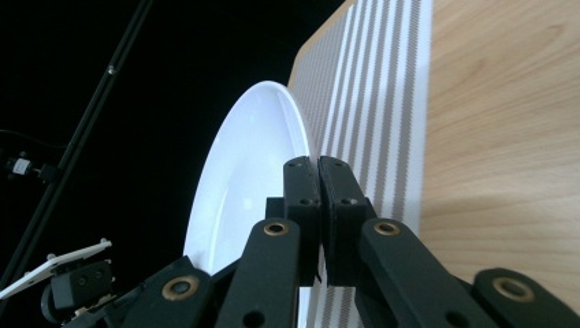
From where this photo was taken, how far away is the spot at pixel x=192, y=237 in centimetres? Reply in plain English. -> Maybe 25.3 cm.
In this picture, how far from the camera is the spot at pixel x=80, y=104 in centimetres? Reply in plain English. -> About 95.9 cm from the camera.
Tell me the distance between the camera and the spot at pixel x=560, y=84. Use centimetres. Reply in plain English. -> That's 15.6 cm.
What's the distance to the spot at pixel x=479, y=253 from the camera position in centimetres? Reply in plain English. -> I'd say 16.3 cm.
